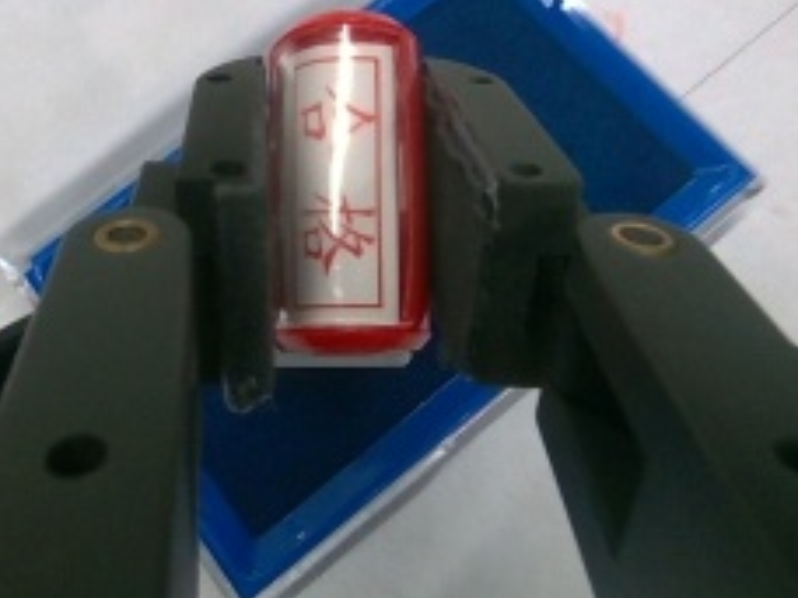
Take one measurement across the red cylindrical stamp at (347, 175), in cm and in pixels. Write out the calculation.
Physical size ≈ 4.7 cm
Edge pixels: (342, 11), (353, 351)
Apparent size = √((353 - 342)² + (351 - 11)²) = 340 px
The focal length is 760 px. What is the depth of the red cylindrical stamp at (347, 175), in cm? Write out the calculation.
Distance = focal length · physical size / apparent size = 760 · 4.7 / 340 = 10.5 cm
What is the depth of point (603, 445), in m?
0.075
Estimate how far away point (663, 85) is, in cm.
16.0
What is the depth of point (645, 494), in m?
0.063
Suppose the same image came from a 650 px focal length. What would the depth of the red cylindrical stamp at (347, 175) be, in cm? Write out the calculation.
Distance = focal length · physical size / apparent size = 650 · 4.7 / 340 = 9.0 cm
